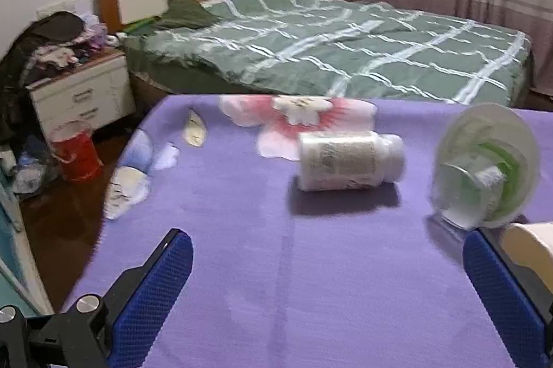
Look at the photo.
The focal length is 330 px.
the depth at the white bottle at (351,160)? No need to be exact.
25 cm
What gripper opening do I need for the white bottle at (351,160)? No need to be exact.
5 cm
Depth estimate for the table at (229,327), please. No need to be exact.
16 cm
